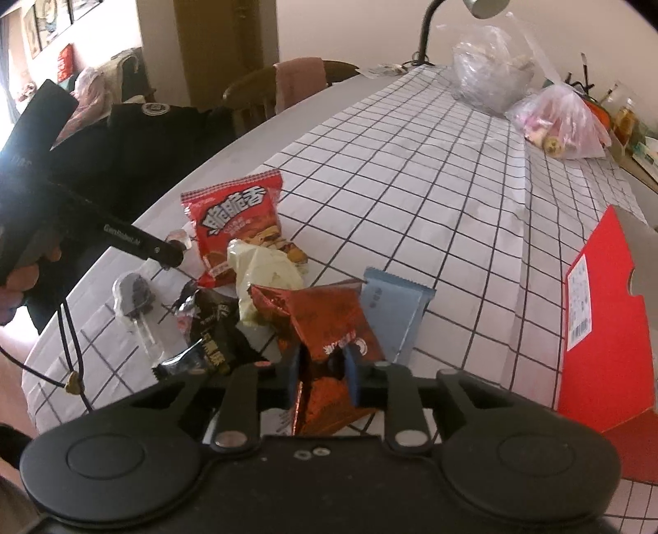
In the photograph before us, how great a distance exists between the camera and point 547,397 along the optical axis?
0.188 metres

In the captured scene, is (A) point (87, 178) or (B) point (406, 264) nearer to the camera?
(B) point (406, 264)

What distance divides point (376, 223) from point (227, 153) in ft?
0.874

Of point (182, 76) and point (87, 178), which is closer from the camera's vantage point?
point (87, 178)

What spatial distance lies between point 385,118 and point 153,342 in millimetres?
514

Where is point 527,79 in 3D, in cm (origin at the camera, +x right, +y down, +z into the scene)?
(46.6, -45.5, 46.4)

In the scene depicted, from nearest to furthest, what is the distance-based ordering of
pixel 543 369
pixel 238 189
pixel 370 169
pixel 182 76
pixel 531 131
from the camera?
pixel 543 369 → pixel 238 189 → pixel 370 169 → pixel 531 131 → pixel 182 76

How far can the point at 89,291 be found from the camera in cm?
26.1

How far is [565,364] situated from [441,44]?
1.040 m

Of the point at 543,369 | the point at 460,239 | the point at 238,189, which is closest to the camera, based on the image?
the point at 543,369

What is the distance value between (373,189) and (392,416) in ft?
1.053

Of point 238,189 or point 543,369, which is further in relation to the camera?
point 238,189

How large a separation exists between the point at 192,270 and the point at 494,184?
400 millimetres

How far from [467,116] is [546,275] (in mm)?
447

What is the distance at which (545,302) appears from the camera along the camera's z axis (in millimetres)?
246

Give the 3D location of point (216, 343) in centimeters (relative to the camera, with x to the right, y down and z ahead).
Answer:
(-7.1, 4.2, 19.2)

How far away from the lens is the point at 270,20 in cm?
185.4

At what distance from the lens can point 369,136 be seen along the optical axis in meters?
0.446

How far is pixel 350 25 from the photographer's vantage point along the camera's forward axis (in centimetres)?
83.9

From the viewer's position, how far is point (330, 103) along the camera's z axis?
555 mm

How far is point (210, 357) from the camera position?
0.185 m

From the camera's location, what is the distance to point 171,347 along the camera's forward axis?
0.225m

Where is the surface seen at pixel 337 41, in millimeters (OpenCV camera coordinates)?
(56, -910, 908)
